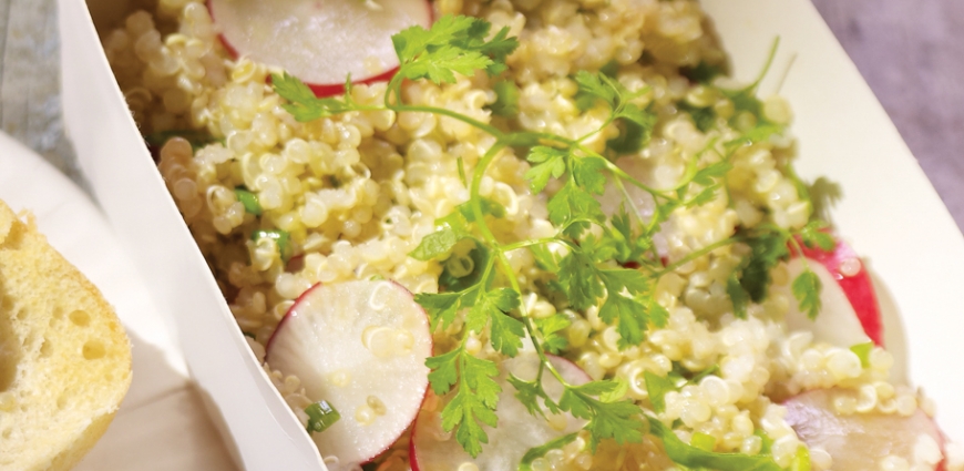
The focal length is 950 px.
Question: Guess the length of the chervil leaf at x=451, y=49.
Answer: about 1.9 cm

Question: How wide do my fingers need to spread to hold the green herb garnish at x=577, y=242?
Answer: about 6.6 cm

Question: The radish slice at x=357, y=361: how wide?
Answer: about 2.8 cm

